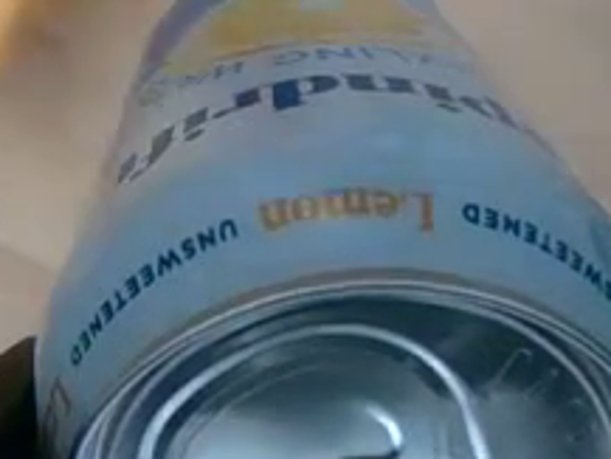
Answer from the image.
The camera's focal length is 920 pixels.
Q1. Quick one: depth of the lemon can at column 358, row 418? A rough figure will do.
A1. 8 cm

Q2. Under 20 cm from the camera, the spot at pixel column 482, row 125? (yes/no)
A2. Yes

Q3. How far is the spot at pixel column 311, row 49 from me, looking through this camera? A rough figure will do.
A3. 10 cm

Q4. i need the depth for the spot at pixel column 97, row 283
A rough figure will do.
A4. 8 cm

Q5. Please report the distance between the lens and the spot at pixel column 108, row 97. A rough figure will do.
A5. 30 cm

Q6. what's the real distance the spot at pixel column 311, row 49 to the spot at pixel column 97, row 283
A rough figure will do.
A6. 4 cm

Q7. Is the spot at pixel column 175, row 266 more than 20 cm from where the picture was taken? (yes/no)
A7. No

